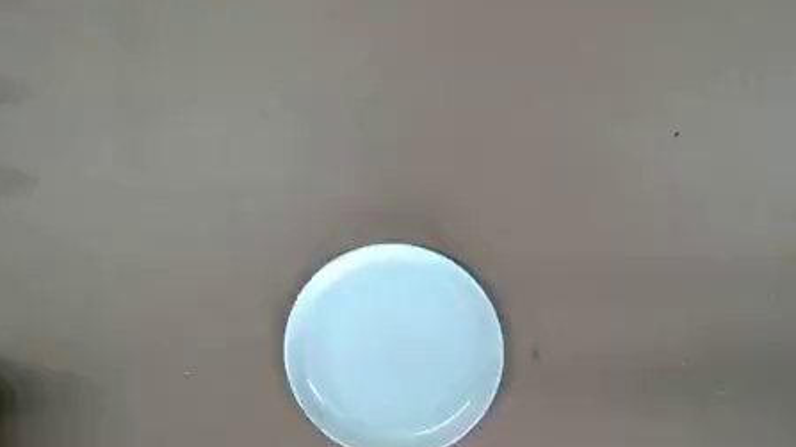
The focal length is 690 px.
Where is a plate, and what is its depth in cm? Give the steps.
Position in the image: (392, 339)
Edge pixels: (284, 351), (503, 351)
Apparent size = 503 - 284 = 219 px
Physical size ~ 18.5 cm
Distance = focal length * physical size / apparent size = 690 * 18.5 / 219 = 58.3 cm
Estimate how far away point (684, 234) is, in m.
0.579
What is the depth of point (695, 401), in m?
0.602
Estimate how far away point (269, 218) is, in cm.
58.5
